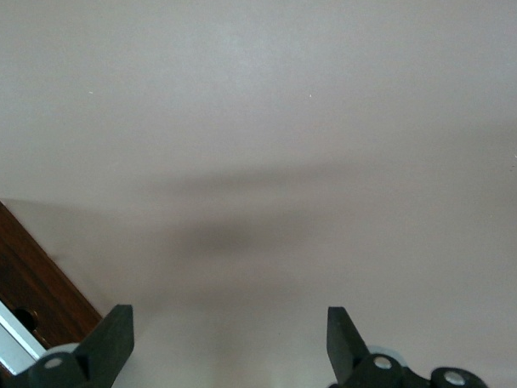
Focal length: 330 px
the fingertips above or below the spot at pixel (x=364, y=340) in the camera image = Above.
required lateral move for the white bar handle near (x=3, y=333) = Left.
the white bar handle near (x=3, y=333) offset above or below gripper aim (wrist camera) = 170mm down.
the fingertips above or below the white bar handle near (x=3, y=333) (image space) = Above.
